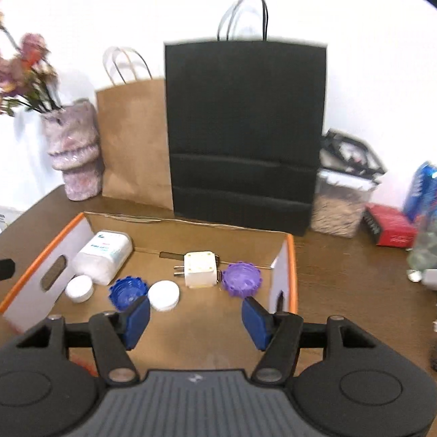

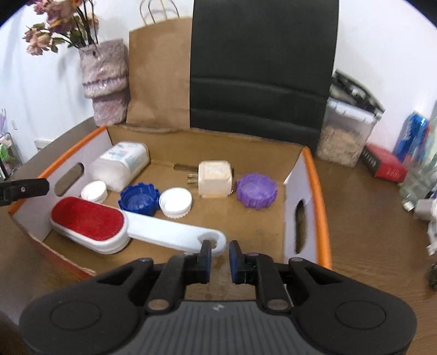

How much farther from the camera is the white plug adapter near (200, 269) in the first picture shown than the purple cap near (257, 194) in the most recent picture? 7.5 cm.
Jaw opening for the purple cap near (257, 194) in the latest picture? 5.4 cm.
